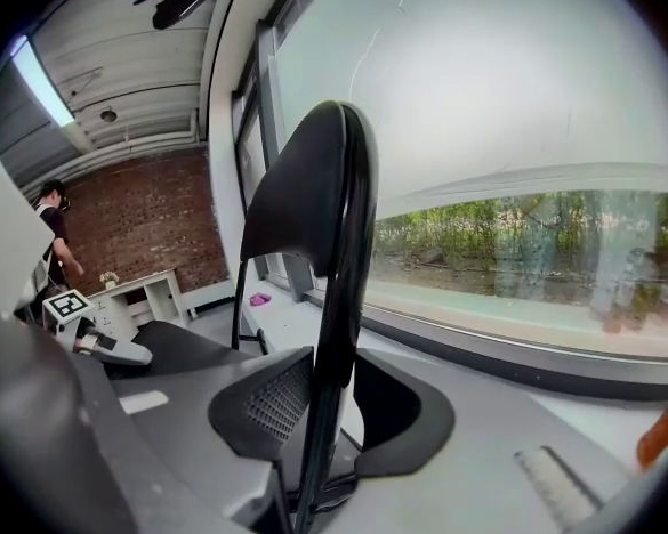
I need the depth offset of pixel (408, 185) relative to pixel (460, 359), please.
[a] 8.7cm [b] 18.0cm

a

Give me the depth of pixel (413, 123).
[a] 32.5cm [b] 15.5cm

a

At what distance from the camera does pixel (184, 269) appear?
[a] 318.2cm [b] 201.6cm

b

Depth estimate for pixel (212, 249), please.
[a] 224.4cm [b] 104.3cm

a

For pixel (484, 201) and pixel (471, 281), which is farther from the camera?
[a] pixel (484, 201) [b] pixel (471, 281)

b

